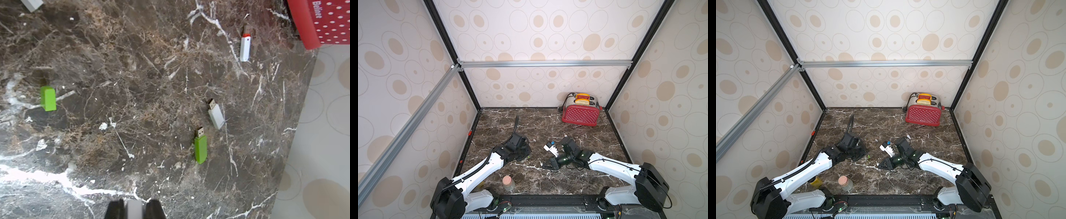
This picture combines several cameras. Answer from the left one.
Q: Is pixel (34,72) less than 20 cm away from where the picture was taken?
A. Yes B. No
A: A
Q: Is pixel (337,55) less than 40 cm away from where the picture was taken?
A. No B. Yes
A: A
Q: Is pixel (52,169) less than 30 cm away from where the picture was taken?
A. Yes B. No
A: A
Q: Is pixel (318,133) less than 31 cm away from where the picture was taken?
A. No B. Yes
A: A
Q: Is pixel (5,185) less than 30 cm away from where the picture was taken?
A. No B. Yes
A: B
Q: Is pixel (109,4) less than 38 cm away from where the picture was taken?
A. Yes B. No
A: A
